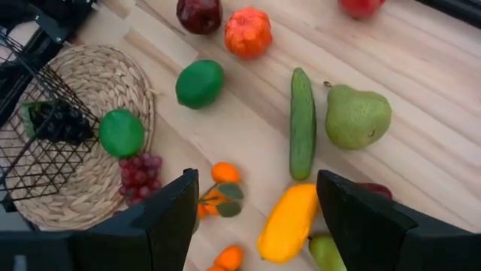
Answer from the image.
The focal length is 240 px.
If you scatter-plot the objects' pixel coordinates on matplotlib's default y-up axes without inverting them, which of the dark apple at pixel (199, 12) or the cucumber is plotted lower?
The dark apple
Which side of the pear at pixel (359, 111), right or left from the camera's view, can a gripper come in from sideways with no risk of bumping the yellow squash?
Right
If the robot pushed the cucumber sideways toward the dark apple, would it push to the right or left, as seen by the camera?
Left
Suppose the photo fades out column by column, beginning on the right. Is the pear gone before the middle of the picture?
Yes
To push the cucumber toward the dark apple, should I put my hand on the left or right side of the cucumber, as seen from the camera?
Right
